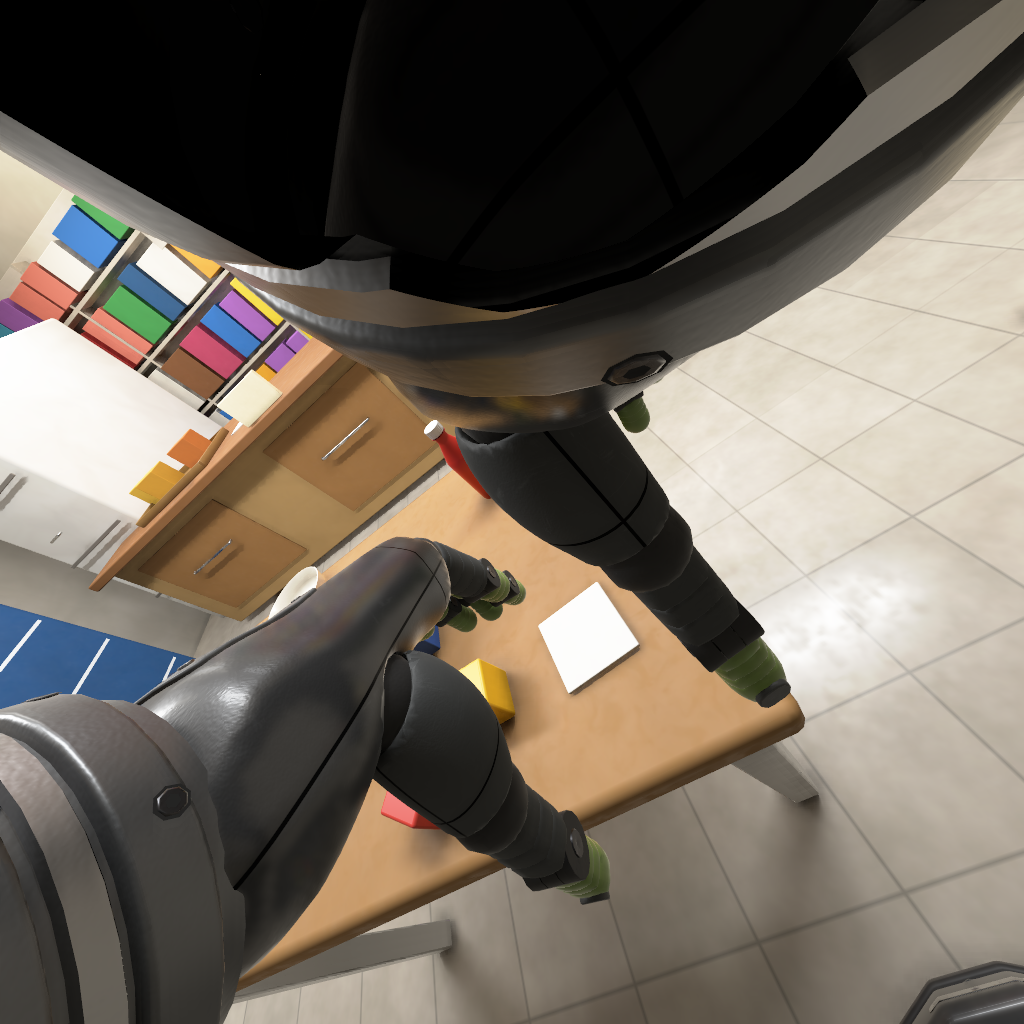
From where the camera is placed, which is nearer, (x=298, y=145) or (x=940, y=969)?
(x=298, y=145)

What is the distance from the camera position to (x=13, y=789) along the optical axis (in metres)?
0.043

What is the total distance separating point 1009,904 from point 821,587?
62.5 cm

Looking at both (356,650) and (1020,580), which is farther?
(1020,580)

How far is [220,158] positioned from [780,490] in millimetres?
1566

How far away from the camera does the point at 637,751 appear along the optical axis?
1.256 ft

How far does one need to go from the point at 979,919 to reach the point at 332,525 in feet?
10.199

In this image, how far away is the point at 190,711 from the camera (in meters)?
0.063

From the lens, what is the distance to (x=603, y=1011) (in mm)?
892

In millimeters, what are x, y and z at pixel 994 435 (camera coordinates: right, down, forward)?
(1296, -205, 1050)

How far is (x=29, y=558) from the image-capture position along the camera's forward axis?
306.6 cm

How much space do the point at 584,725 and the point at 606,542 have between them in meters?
0.418

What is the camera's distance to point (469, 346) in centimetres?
2.1

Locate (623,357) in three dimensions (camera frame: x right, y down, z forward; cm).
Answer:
(0.6, -0.9, 2.2)

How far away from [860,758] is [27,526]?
4.527m

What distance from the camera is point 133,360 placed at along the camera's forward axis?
11.938ft

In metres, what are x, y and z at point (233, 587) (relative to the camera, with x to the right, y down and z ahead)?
(-2.129, 0.577, 2.987)

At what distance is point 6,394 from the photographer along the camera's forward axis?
8.578ft

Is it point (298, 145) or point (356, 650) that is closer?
point (298, 145)

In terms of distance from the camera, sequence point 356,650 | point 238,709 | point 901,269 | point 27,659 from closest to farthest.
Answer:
point 238,709 → point 356,650 → point 901,269 → point 27,659

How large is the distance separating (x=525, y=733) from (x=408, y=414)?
2.280 m

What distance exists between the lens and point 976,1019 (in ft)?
1.705

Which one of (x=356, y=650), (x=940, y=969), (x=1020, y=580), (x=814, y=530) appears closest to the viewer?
(x=356, y=650)
